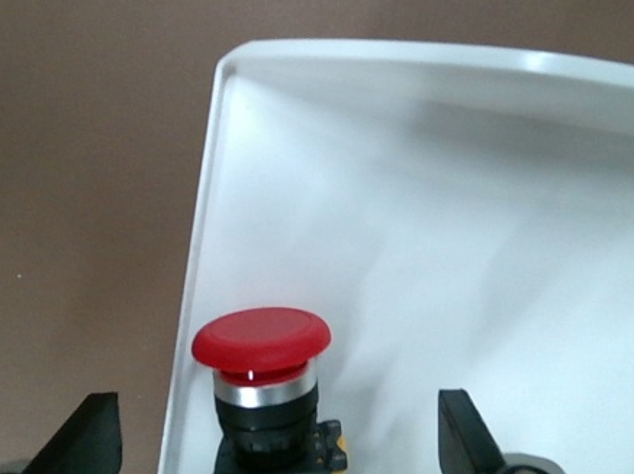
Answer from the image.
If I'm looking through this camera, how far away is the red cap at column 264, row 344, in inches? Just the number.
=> 6.0
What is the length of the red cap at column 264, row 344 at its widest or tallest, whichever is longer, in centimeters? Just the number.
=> 3.7
